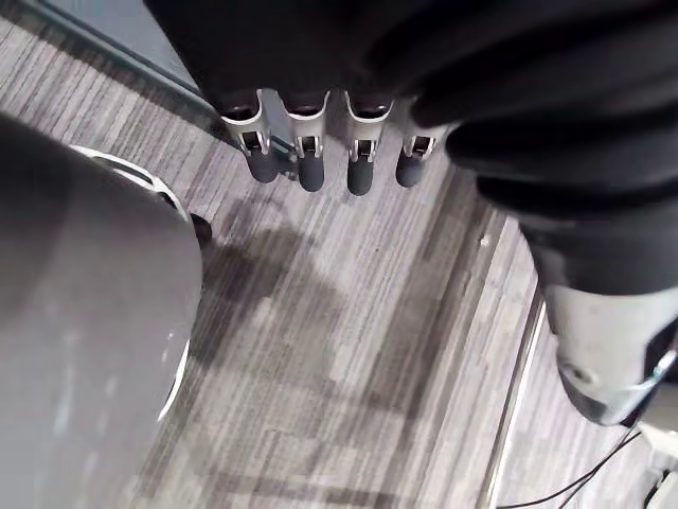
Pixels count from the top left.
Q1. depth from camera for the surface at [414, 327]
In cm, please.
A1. 73.3 cm.

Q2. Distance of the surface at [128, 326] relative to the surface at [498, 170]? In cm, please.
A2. 13.1 cm.

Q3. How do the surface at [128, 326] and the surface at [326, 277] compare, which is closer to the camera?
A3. The surface at [128, 326].

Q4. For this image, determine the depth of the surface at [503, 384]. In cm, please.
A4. 84.2 cm.

